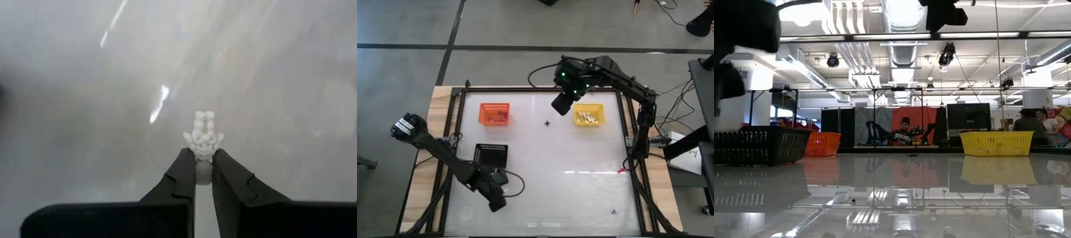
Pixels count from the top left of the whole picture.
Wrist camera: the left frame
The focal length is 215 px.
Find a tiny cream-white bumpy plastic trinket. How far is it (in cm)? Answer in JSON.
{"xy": [202, 135], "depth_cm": 10.2}
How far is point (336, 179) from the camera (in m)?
0.195
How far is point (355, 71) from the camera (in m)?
0.194
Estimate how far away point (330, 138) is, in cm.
19.0
